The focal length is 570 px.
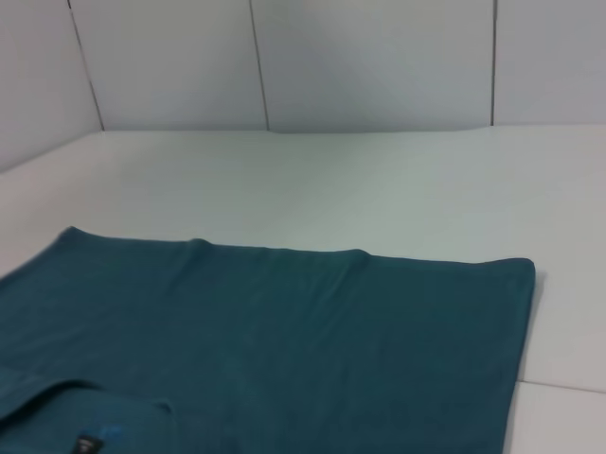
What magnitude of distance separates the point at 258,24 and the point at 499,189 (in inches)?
20.67

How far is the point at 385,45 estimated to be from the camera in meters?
0.937

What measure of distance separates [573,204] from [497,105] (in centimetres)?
32.5

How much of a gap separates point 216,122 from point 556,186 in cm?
65.3

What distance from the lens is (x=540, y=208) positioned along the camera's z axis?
0.648 metres

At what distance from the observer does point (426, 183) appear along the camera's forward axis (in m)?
0.759

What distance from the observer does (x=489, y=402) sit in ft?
1.249

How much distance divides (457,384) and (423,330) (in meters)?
0.067

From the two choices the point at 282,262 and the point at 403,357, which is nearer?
the point at 403,357

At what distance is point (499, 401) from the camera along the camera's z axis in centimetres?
38.1

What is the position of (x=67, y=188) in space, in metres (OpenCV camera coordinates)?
(-0.376, -0.065, 0.904)

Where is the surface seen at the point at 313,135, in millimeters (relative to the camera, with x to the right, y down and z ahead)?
(9, -170, 1034)

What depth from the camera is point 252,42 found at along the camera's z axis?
3.326 ft

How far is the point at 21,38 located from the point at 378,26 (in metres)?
0.634

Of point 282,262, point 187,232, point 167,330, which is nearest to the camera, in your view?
point 167,330

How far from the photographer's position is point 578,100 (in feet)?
2.900

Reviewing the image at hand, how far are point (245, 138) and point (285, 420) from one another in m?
0.742

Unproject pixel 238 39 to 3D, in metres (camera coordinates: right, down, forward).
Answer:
(-0.125, -0.338, 1.021)

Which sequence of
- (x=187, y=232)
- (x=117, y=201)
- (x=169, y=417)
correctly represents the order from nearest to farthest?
(x=169, y=417) → (x=187, y=232) → (x=117, y=201)

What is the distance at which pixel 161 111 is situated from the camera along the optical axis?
3.769 ft

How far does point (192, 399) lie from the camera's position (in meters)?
0.412

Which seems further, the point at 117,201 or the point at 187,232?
the point at 117,201

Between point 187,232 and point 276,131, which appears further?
point 276,131
